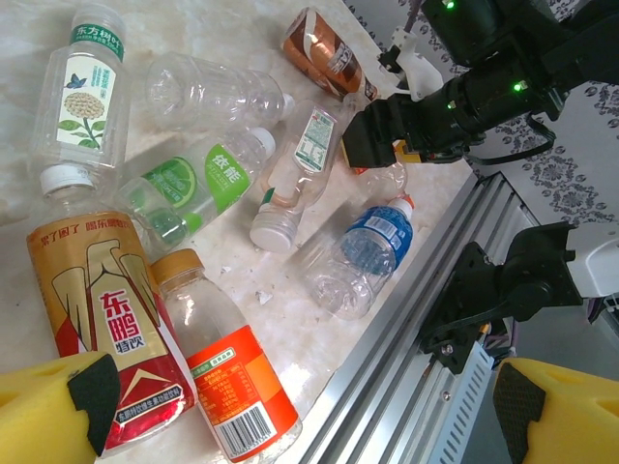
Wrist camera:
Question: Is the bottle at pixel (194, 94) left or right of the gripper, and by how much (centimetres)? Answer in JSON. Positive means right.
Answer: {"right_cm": -9.1}

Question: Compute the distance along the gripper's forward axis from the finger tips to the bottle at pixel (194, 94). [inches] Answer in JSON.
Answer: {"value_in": 10.1}

